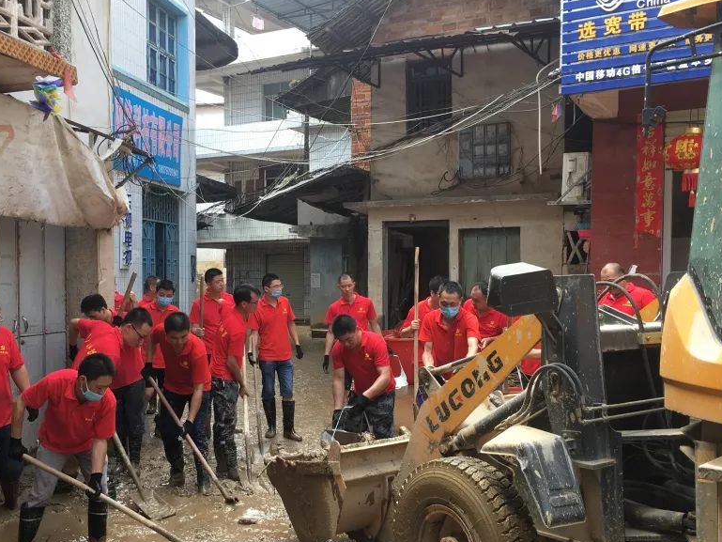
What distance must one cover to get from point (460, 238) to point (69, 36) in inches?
374

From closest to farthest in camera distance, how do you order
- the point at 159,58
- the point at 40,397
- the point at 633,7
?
the point at 40,397 → the point at 633,7 → the point at 159,58

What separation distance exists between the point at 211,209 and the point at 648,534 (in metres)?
21.5

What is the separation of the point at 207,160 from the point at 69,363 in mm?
17119

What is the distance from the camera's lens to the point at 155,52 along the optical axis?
13.0 m

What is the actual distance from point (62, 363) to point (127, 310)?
113 centimetres

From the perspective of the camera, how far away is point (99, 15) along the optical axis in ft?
30.4

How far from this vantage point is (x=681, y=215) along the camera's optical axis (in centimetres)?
1136

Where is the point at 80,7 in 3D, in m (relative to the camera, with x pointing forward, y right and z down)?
(8.84, -3.36, -3.14)

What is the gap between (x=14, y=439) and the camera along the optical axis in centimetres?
495

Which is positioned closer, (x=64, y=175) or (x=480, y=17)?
(x=64, y=175)

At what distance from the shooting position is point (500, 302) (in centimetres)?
322

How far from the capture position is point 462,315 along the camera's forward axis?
7.09 m

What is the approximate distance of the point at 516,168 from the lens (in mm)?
14291

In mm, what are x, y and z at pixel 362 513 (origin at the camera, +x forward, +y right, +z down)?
(4495, 11, 1493)

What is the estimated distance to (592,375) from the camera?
11.2 ft

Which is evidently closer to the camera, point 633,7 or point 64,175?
point 64,175

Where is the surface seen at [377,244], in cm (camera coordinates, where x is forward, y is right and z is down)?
(1538, 34, -53)

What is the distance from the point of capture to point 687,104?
10.3m

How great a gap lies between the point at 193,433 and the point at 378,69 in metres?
10.8

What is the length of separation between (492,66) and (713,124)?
39.6 ft

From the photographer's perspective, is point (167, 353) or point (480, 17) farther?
point (480, 17)

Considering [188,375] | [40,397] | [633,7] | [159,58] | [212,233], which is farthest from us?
[212,233]
